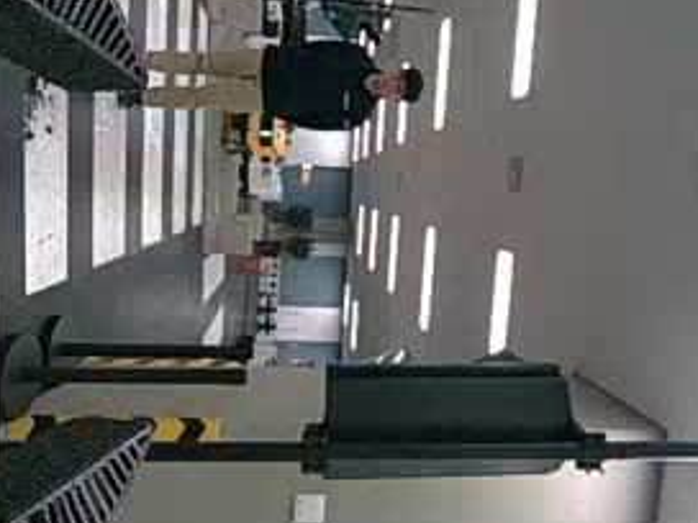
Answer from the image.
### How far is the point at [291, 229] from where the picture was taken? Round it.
1169 centimeters or so.

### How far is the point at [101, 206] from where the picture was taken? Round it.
304 centimeters or so.

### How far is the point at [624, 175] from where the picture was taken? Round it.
277 centimeters or so.

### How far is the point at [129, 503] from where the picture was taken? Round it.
221 centimeters or so.

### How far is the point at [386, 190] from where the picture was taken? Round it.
941 centimeters or so.

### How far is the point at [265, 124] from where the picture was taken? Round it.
683 centimeters or so.

